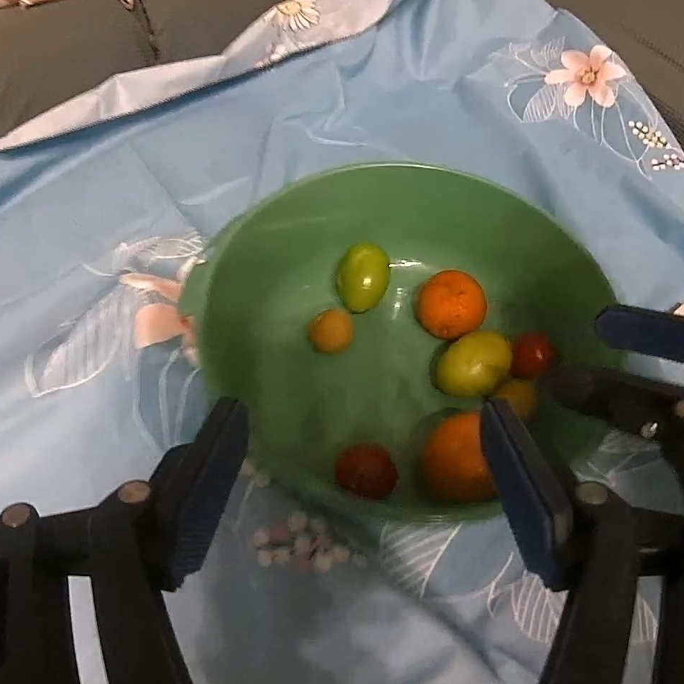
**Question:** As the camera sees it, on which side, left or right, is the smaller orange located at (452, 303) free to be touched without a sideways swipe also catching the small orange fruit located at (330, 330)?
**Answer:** right

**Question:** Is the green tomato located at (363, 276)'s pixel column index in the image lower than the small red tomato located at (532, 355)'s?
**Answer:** yes

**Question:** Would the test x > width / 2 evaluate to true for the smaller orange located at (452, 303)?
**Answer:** yes

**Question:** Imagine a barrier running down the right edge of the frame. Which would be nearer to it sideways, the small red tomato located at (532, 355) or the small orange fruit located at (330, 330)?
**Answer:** the small red tomato

